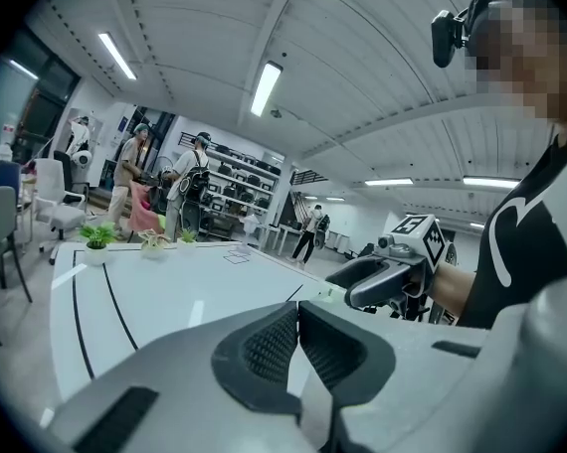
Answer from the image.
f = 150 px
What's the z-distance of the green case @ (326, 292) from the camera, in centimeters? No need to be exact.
19 centimeters
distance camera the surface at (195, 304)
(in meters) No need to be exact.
0.29 meters
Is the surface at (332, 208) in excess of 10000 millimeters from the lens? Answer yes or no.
no
